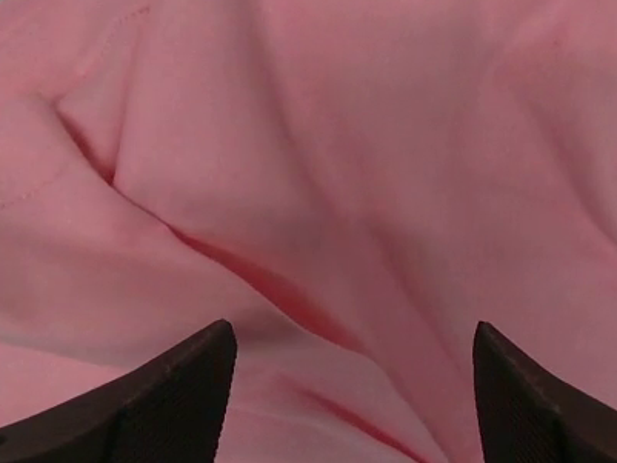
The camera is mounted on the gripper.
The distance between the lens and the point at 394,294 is 7.8 in.
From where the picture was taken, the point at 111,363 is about 8.0 in away.
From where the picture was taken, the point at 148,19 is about 7.5 in away.
